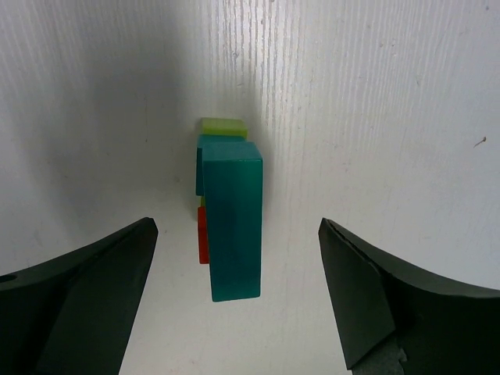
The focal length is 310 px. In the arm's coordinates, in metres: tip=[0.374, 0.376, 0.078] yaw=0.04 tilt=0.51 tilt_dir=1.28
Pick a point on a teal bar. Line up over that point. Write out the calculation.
Teal bar: at (231, 164)
Where the gripper would land: (237, 226)
Offset right in the image ≈ -0.004 m
Offset up in the image ≈ 0.035 m
Image right, in the arm's axes = (cos(yaw), sin(yaw)) = (cos(0.04), sin(0.04)) = (0.999, 0.040)
Image up, in the arm's axes = (-sin(yaw), cos(yaw)) = (-0.040, 0.999)
Move = offset right * image right + offset up * image up = -0.004 * (0.999, 0.040) + 0.035 * (-0.040, 0.999) = (-0.005, 0.035) m
Goal = tip + move = (0.374, 0.376) + (-0.005, 0.035) = (0.369, 0.411) m
Distance to move = sqrt((-0.005)^2 + 0.035^2) = 0.035 m
Lined up already (within 0.02 m)? 0.035 >= 0.02, so no
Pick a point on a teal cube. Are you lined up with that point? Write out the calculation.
Teal cube: at (204, 140)
Where the gripper would land: (237, 226)
Offset right in the image ≈ -0.013 m
Offset up in the image ≈ 0.037 m
Image right, in the arm's axes = (cos(yaw), sin(yaw)) = (cos(0.04), sin(0.04)) = (0.999, 0.040)
Image up, in the arm's axes = (-sin(yaw), cos(yaw)) = (-0.040, 0.999)
Move = offset right * image right + offset up * image up = -0.013 * (0.999, 0.040) + 0.037 * (-0.040, 0.999) = (-0.014, 0.036) m
Goal = tip + move = (0.374, 0.376) + (-0.014, 0.036) = (0.360, 0.412) m
Distance to move = sqrt((-0.014)^2 + 0.036^2) = 0.039 m
Lined up (within 0.02 m)? 0.039 >= 0.02, so no
